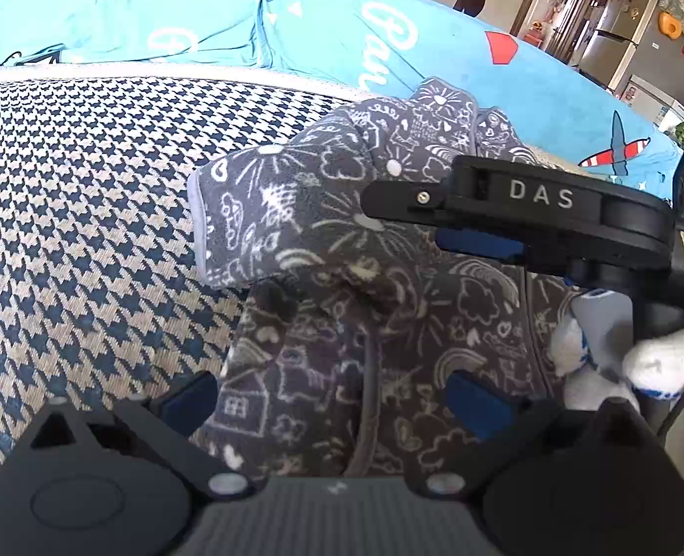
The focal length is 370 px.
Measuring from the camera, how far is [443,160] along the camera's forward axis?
36.1cm

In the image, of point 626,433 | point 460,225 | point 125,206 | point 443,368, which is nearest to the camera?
point 626,433

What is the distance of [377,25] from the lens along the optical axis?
0.413 metres

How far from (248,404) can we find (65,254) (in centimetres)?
17.7

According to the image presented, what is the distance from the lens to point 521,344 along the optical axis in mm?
242

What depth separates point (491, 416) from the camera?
98mm

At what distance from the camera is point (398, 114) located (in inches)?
13.88

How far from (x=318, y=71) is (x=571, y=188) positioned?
44.3cm

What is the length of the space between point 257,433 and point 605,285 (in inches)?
6.40

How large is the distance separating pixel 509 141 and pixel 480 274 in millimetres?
284

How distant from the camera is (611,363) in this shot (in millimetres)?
119

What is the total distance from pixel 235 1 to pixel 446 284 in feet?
1.489

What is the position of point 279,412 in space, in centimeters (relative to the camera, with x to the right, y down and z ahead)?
(-2.8, 6.0, 15.6)

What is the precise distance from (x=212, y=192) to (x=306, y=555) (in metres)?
0.209

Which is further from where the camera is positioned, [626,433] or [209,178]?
[209,178]

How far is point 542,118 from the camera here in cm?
49.1

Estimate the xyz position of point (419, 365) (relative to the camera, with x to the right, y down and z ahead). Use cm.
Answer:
(4.5, 5.1, 20.6)

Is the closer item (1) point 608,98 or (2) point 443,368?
(2) point 443,368

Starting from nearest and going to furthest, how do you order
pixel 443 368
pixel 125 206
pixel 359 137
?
pixel 443 368, pixel 125 206, pixel 359 137

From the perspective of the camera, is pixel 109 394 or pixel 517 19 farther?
pixel 517 19

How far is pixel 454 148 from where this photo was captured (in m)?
0.386

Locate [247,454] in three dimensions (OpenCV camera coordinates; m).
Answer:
(-0.041, 0.077, 0.144)

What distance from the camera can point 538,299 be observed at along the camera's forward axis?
0.880 feet
